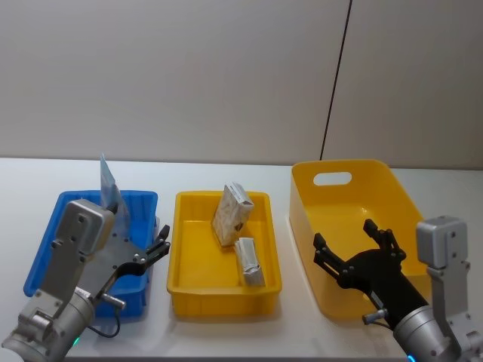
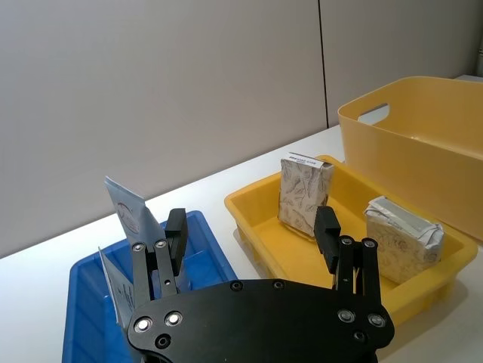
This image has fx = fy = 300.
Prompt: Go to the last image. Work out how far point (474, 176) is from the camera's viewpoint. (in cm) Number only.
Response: 32.2

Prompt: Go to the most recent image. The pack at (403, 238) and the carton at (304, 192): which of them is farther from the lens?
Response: carton

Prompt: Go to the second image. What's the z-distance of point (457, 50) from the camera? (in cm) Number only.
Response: 79.8

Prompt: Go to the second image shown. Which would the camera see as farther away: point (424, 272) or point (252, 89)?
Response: point (252, 89)

